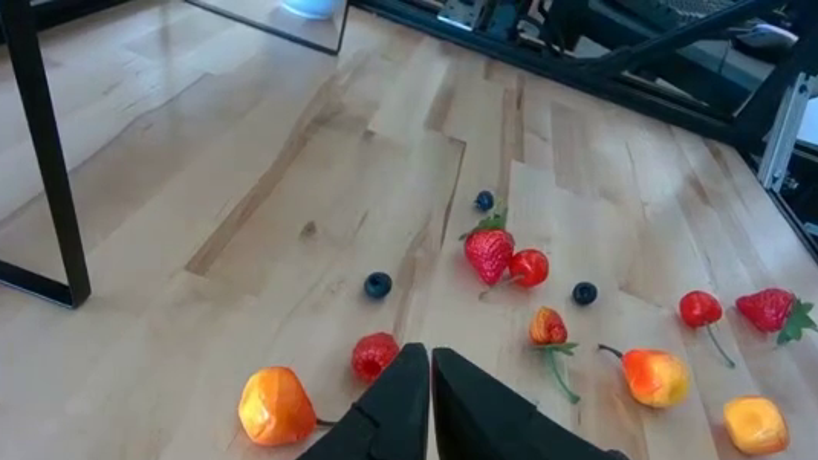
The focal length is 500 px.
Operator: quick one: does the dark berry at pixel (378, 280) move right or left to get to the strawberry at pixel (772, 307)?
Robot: Right
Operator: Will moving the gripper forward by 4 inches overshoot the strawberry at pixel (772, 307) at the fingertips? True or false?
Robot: False
